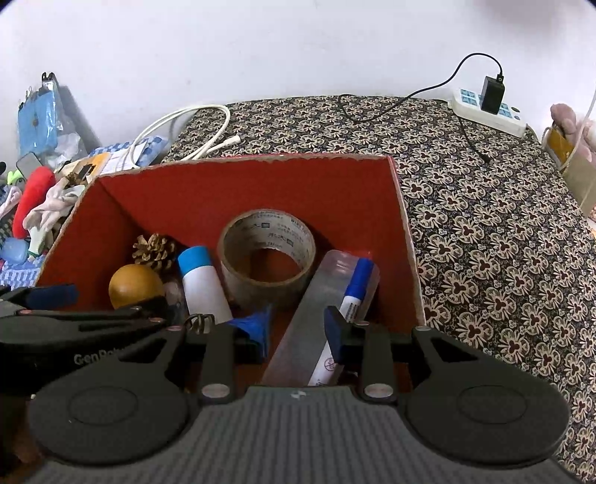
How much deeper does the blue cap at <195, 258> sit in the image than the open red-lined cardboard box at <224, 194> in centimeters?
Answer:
About 3.9cm.
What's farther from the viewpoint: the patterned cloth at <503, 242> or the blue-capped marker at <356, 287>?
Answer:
Farther: the patterned cloth
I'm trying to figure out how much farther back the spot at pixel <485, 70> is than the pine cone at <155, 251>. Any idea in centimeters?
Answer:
13.6cm, approximately.
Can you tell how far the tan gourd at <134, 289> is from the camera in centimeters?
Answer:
That's 21.4cm.
